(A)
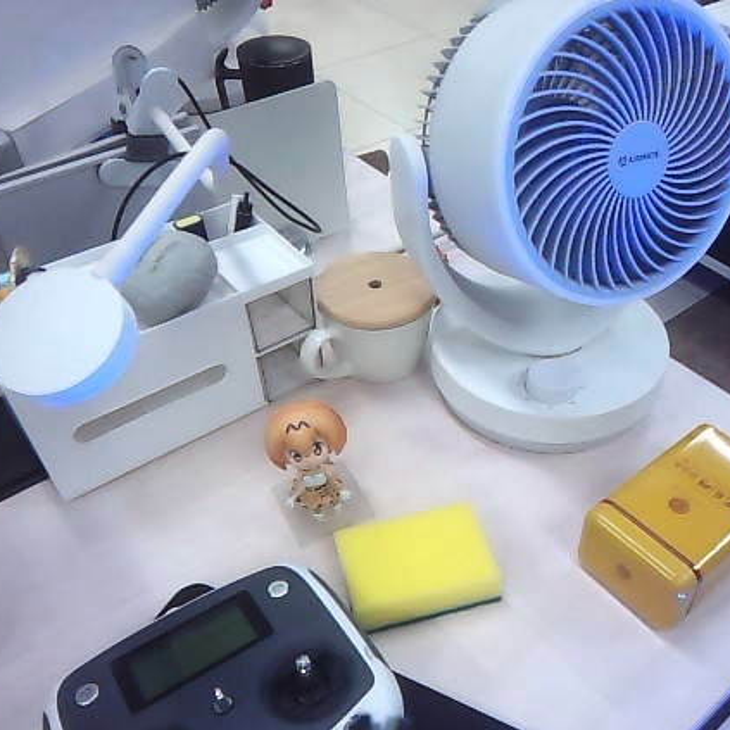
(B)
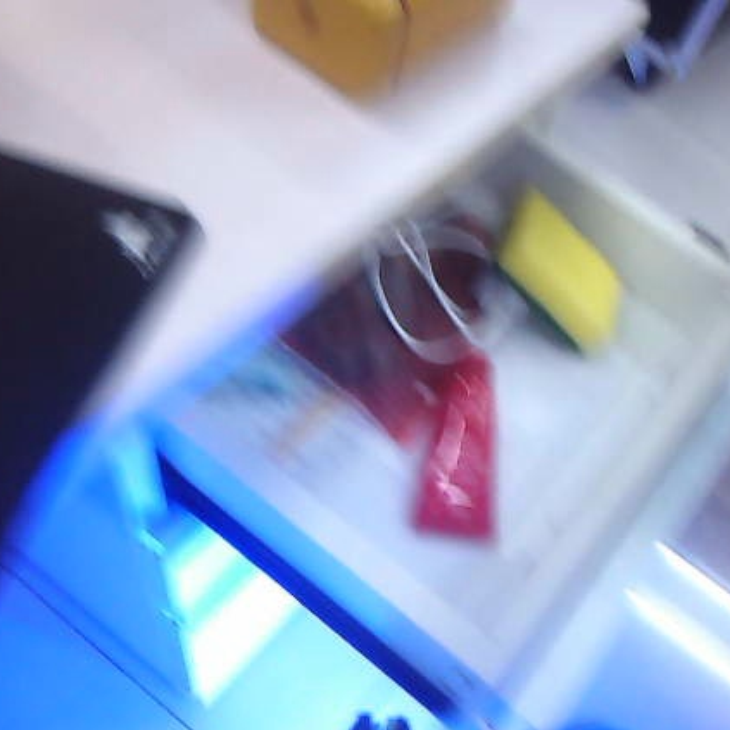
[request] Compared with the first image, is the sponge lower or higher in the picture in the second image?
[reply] Higher.
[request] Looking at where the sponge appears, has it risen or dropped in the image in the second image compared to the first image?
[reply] Risen.
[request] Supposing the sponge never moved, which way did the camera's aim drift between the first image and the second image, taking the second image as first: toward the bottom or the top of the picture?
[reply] The top.
